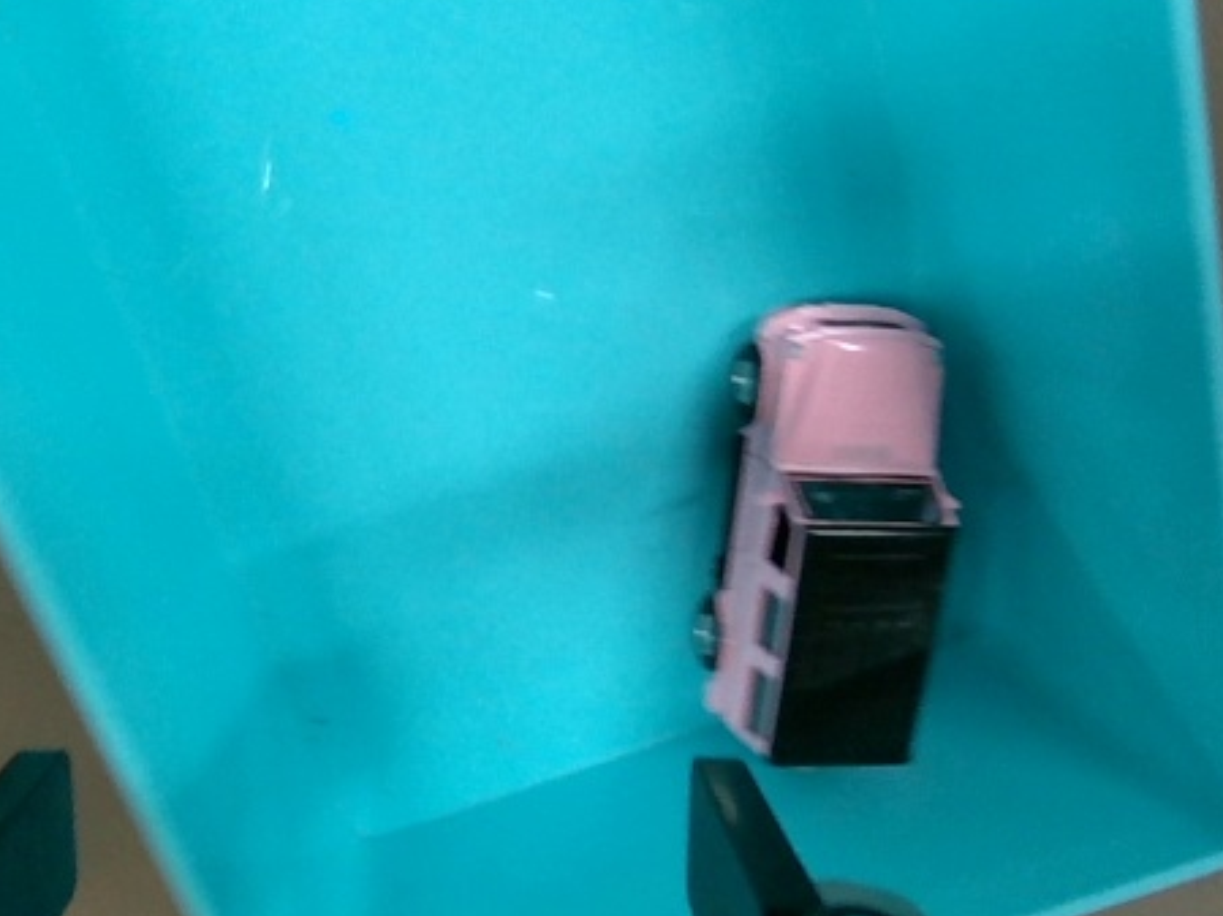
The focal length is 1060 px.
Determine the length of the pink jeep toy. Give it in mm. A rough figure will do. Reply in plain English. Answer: Physically, the pink jeep toy is about 117 millimeters in length.
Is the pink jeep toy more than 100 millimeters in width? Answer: no
